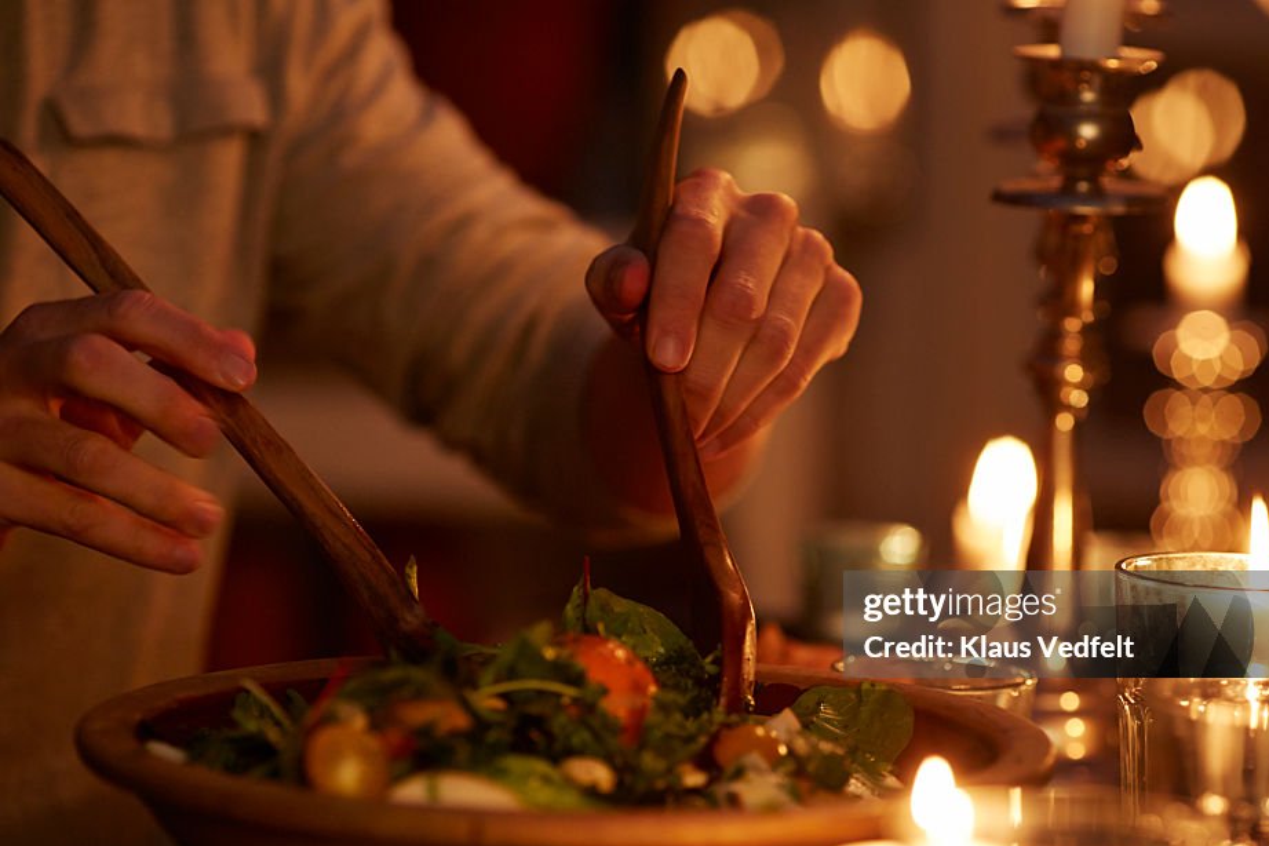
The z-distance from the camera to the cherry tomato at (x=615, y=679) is 882 mm.
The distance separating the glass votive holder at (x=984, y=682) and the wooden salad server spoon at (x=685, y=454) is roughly 151 mm.
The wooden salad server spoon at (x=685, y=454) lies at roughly 990 mm from the camera.
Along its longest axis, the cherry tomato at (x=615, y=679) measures 39 mm.
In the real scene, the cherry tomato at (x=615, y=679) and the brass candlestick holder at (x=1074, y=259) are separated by 406 mm, point to point.
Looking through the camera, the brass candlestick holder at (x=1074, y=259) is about 1191 mm away.
